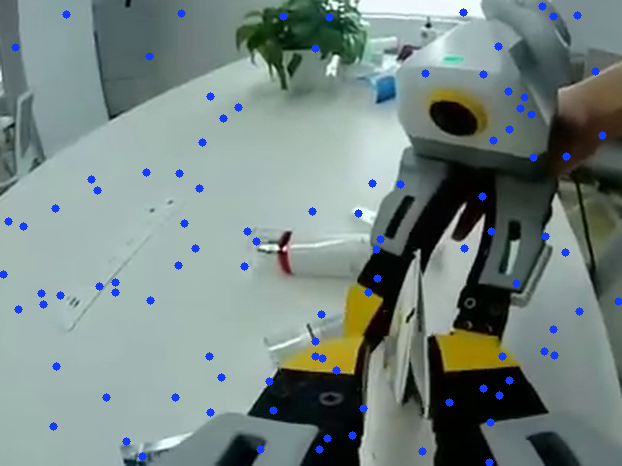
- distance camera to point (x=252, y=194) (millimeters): 519
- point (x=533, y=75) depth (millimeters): 109
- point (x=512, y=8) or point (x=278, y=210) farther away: point (x=278, y=210)
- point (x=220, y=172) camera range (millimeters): 579
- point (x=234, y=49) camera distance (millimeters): 2454
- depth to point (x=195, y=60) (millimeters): 2623
